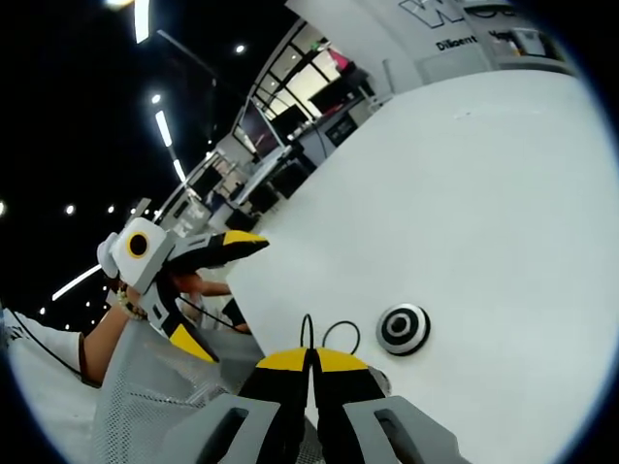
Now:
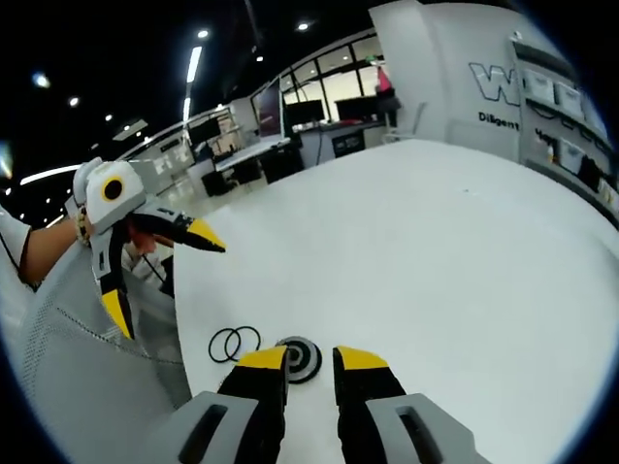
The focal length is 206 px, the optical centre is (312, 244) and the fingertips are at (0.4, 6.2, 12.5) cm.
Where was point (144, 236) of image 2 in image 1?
[189, 280]
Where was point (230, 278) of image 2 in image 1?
[297, 287]
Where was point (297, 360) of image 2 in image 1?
[407, 329]
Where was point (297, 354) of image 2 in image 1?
[404, 324]
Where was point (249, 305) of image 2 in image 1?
[330, 302]
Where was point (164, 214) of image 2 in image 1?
[196, 245]
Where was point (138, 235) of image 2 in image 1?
[184, 282]
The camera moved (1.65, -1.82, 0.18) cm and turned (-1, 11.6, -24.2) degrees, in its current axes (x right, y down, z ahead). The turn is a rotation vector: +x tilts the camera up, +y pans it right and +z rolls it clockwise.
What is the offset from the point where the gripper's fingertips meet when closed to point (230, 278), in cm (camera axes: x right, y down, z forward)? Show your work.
In image 1: (297, 287)
Lens distortion: too large to triangulate
Estimated depth ≈ 28.4 cm
Right of the camera ≈ -12.1 cm
Down from the camera ≈ 5.0 cm
Offset = (right, down, depth) - fingertips = (-12.1, 5.0, 28.4) - (0.4, 6.2, 12.5) = (-12.5, -1.2, 15.9) cm
If I closed now, would that point be between the fingertips? no
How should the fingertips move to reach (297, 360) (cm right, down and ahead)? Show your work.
In image 1: (407, 329)
Lens distortion: too large to triangulate
Estimated depth ≈ 14.8 cm
Right of the camera ≈ -1.2 cm
Down from the camera ≈ 9.4 cm
Offset = (right, down, depth) - fingertips = (-1.2, 9.4, 14.8) - (0.4, 6.2, 12.5) = (-1.6, 3.2, 2.3) cm
If I closed now, would that point be between the fingertips? no
